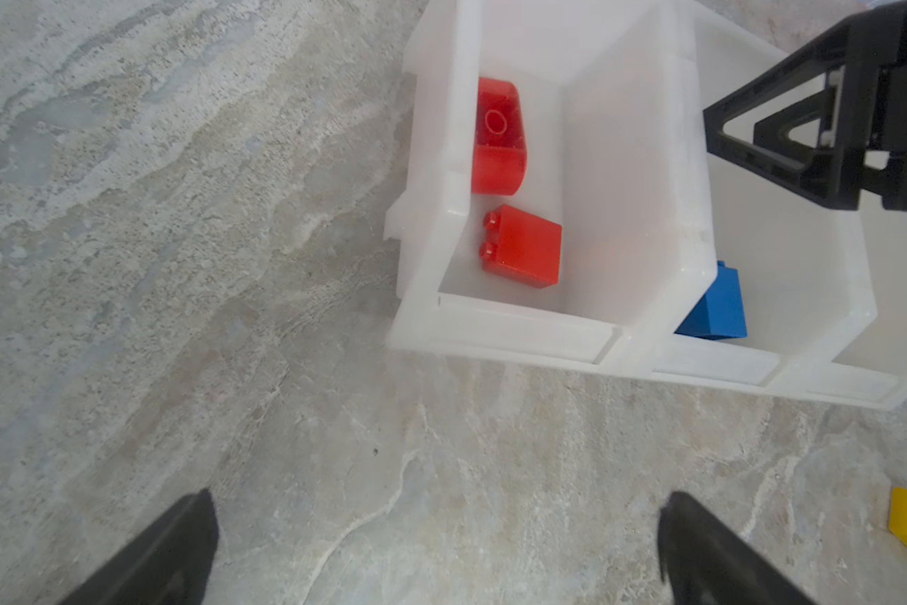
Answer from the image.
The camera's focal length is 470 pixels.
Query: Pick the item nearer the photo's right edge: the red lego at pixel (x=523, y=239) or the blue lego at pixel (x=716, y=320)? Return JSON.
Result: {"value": "the blue lego"}
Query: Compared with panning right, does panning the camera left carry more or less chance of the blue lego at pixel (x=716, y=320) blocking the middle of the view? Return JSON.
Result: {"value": "less"}
